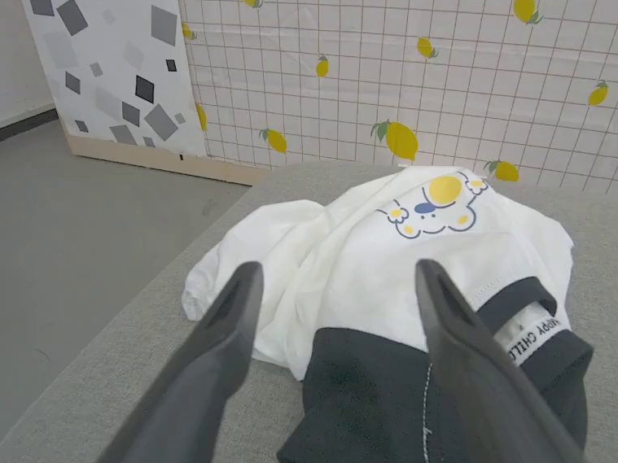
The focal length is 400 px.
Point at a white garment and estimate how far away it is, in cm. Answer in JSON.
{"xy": [337, 252], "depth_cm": 25.3}
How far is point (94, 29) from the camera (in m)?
1.102
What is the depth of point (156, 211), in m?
1.162
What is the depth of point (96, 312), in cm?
83.7
